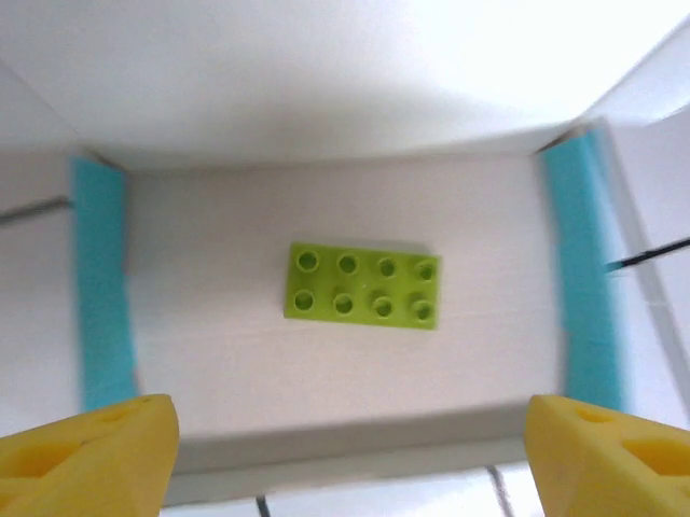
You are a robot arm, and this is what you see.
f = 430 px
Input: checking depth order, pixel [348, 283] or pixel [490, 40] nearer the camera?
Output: pixel [490, 40]
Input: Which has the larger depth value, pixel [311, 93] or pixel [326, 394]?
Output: pixel [326, 394]
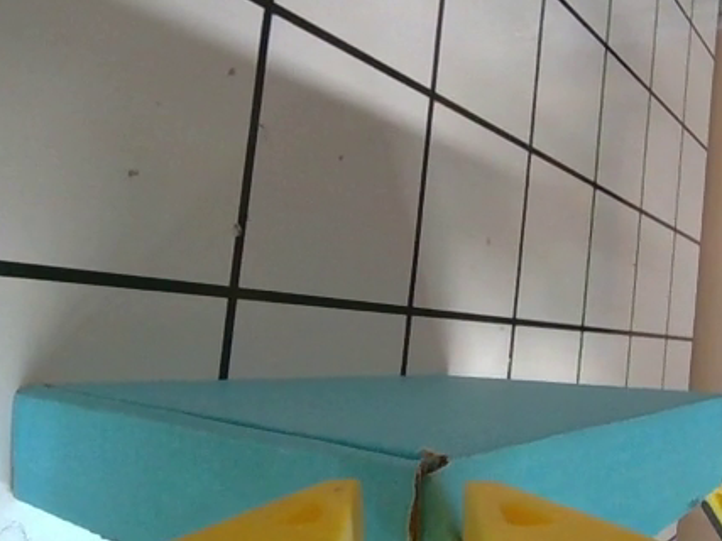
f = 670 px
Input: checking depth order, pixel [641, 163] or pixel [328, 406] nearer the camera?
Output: pixel [328, 406]
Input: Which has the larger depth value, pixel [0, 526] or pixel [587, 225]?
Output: pixel [587, 225]
